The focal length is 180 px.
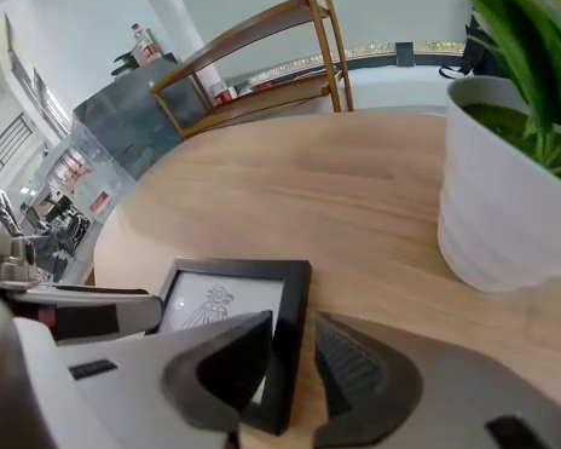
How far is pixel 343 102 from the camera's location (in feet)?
2.029

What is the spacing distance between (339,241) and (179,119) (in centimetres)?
94.6

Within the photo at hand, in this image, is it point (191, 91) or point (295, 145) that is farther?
point (191, 91)

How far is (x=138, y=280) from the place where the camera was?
0.731ft

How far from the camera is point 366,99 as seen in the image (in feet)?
1.960

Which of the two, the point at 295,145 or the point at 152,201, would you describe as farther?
the point at 152,201

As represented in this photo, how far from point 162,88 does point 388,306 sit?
38.45 inches

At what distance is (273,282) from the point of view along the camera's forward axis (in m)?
0.136

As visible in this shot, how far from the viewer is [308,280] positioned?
13.3 centimetres

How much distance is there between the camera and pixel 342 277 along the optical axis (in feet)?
0.425

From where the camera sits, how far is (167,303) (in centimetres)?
16.5

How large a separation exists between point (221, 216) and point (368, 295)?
0.619ft

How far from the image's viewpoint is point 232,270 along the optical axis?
0.152 m

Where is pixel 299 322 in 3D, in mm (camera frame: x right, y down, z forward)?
(13, 71, 124)

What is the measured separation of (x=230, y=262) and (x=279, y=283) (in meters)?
0.051

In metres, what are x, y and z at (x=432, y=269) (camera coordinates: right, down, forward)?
(0.108, 0.033, 0.105)

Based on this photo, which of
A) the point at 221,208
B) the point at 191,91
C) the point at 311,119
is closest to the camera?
the point at 221,208
